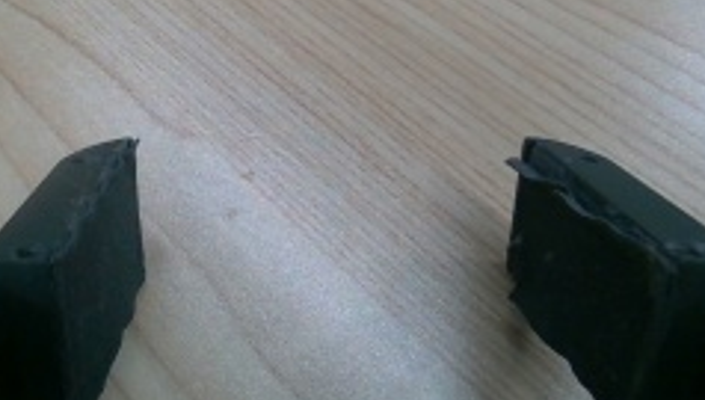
Could you estimate how far pixel (608, 96) is from the camera? Use millimetres.
130
Could you estimate how far pixel (45, 348) is from the camera? Use millimetres.
62
Could you estimate how far pixel (599, 226) is from the camera? Use millimetres.
76
Could you estimate how far pixel (63, 321) is from the camera? Use millimetres.
61
Could you estimate how far pixel (300, 146) is from the camera? Use millimetres.
118
Could you estimate how far pixel (211, 232) is from the camera? Use millimetres.
109
what depth is pixel (318, 238) at
Use millimetres.
111
